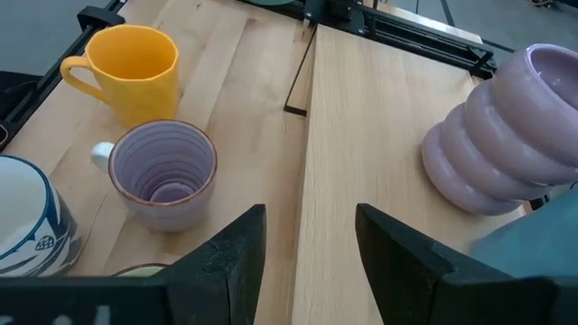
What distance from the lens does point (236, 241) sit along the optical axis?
75 millimetres

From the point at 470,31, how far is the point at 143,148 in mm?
3302

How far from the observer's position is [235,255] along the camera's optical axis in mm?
67

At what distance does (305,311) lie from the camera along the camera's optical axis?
16.7 cm

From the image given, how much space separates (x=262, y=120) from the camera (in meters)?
0.424

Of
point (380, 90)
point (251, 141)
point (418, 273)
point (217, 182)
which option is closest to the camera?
point (418, 273)

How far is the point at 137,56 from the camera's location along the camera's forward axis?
339mm

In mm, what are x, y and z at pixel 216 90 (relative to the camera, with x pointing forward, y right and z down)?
(432, -103, -110)

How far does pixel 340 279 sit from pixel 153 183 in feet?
0.721

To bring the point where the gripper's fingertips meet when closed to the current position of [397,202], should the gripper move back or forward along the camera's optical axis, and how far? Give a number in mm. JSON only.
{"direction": "forward", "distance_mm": 116}

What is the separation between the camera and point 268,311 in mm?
298

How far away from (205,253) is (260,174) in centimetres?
31.0

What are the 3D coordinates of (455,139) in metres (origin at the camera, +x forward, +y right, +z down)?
(0.212, 0.122, -0.019)

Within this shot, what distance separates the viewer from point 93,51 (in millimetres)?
298

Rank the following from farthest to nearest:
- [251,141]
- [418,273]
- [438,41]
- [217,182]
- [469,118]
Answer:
[438,41] > [251,141] > [217,182] > [469,118] > [418,273]

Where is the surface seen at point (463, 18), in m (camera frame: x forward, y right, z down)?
(2.815, 1.706, -1.417)

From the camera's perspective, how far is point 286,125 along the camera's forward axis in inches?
16.97

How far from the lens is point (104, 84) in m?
0.296

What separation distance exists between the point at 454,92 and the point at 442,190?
152mm

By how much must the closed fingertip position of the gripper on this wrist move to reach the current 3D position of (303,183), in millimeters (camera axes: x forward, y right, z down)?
(103, 2, -5)

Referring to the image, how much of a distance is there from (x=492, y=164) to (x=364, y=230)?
148 millimetres

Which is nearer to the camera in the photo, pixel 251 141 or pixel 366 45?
pixel 366 45

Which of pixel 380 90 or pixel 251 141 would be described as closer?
pixel 380 90

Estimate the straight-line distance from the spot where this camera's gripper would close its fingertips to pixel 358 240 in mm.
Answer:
18

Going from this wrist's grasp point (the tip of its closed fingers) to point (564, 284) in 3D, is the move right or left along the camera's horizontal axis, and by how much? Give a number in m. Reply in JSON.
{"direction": "right", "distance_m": 0.024}

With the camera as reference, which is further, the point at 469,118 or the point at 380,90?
the point at 380,90

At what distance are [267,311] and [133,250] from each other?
150mm
